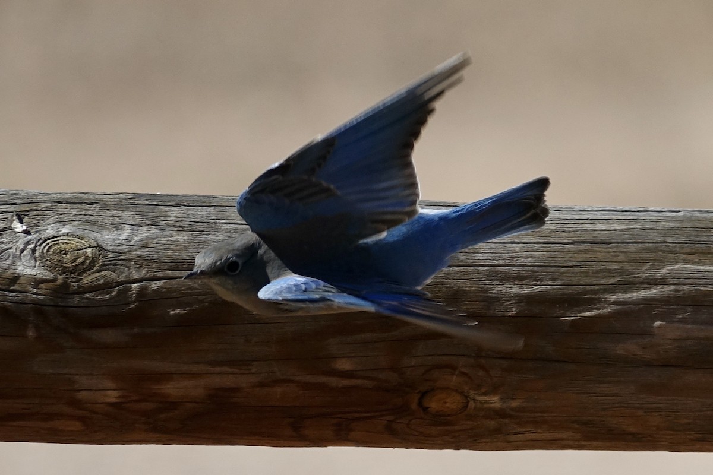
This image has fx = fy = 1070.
The camera's distance to the mountain bluebird at 363,224 comes out to 0.482 metres.
At full length, the mountain bluebird at 363,224 measures close to 0.165 metres.
